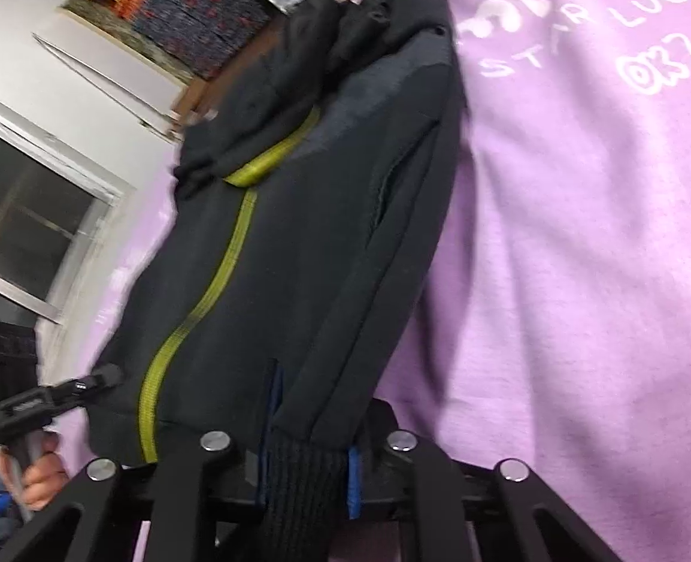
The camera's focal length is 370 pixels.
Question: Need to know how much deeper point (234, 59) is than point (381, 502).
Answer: Point (234, 59) sits 125.9 cm further back.

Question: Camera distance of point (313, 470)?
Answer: 7.9 cm, roughly.

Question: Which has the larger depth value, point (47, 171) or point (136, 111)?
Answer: point (136, 111)

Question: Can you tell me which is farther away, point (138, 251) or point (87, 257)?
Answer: That would be point (87, 257).

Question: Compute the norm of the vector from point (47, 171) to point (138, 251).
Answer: ~111.5 cm

